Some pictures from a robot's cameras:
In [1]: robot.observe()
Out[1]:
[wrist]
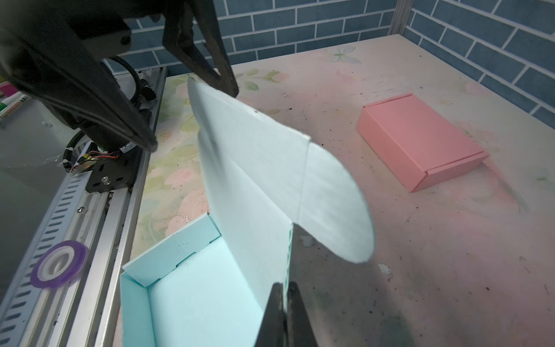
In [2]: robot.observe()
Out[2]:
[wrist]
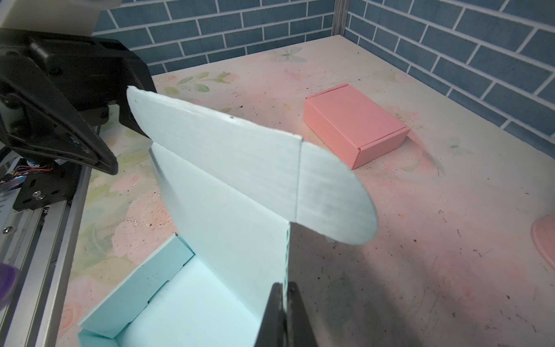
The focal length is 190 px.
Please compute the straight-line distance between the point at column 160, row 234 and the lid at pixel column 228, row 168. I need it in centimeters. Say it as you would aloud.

Twenty-two centimetres.

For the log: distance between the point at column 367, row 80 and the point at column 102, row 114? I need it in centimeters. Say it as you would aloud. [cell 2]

Fifty-two centimetres.

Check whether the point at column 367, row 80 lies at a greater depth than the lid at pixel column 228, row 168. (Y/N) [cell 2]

Y.

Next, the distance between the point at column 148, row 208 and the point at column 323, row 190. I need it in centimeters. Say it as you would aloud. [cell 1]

Thirty-two centimetres.

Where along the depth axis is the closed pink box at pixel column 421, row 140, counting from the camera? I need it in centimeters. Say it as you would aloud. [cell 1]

Twenty-nine centimetres.

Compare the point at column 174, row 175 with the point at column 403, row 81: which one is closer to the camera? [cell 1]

The point at column 174, row 175.

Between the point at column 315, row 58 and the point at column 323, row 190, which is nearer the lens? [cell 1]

The point at column 323, row 190.

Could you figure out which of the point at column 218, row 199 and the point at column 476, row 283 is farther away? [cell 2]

The point at column 476, row 283.

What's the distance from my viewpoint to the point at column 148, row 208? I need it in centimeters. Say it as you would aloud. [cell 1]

Thirty centimetres.

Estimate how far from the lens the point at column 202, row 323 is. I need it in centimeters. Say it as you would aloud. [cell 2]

Twenty centimetres.

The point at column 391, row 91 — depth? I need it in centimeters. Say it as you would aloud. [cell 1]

Forty-four centimetres.

